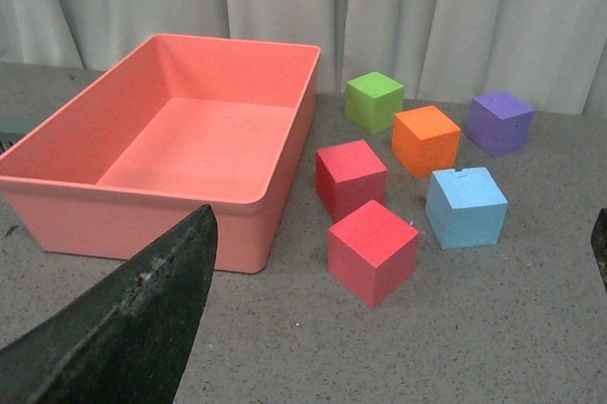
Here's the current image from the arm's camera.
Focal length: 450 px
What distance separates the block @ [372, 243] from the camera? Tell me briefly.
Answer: Approximately 0.391 metres.
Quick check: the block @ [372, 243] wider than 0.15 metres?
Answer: No.
